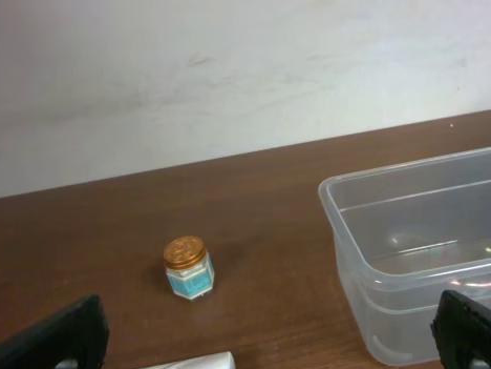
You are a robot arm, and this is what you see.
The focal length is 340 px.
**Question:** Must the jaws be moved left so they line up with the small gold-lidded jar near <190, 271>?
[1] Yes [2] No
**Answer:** [1]

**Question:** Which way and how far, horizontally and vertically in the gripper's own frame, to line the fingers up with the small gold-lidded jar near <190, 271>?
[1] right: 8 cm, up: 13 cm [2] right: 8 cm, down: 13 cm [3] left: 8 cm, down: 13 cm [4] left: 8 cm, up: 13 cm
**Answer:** [3]

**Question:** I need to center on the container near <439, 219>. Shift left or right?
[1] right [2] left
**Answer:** [1]

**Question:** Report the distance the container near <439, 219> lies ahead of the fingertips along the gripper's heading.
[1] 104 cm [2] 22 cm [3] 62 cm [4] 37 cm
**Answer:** [2]

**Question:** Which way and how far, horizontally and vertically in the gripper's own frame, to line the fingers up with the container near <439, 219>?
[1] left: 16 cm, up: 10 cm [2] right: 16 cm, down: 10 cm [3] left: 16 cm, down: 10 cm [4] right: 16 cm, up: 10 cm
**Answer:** [2]

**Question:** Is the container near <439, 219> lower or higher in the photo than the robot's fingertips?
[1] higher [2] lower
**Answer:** [1]

